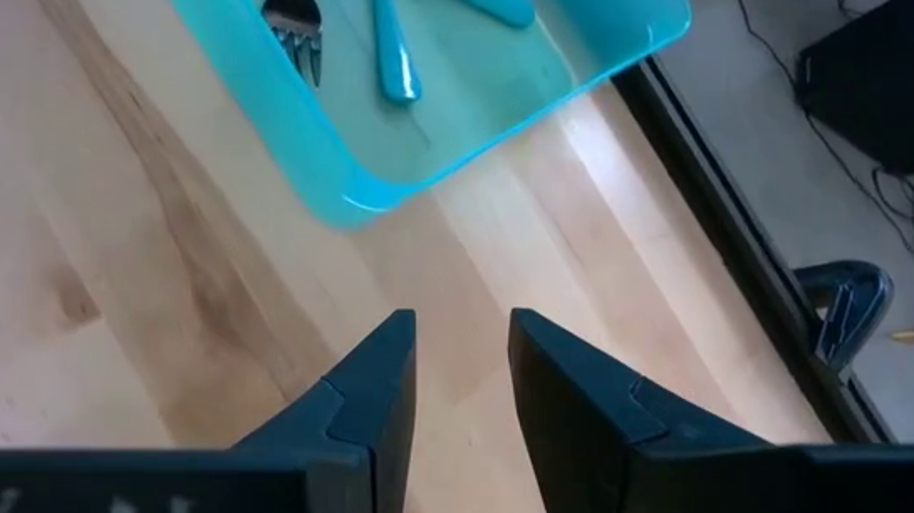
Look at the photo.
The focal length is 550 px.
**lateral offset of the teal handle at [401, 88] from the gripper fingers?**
1.9 cm to the left

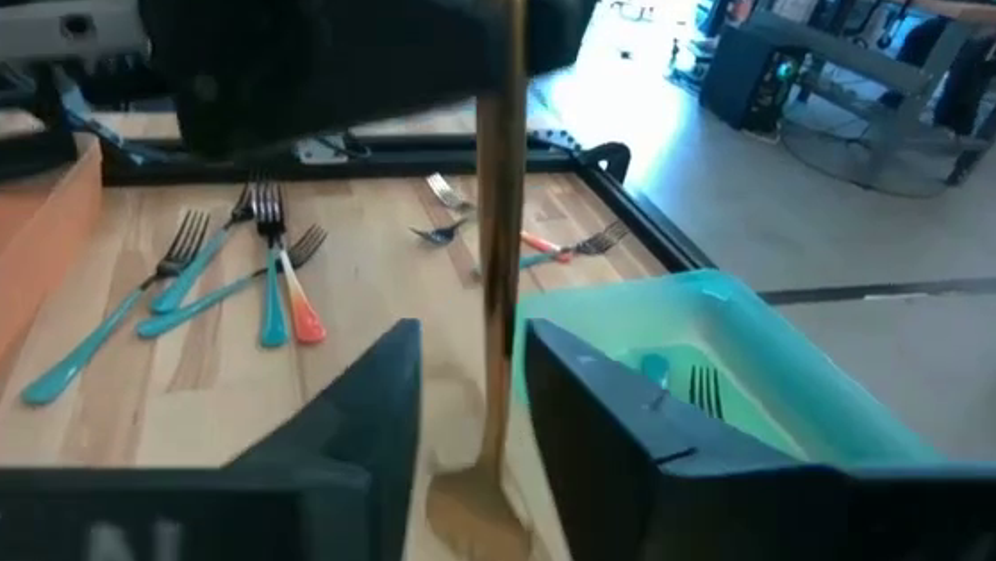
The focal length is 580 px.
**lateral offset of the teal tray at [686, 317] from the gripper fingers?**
18.8 cm to the right

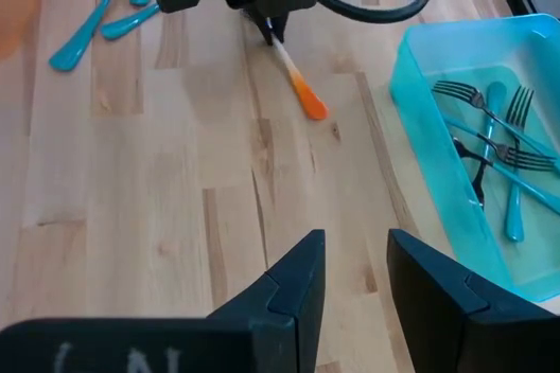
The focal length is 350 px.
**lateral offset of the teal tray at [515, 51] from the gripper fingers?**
20.3 cm to the right

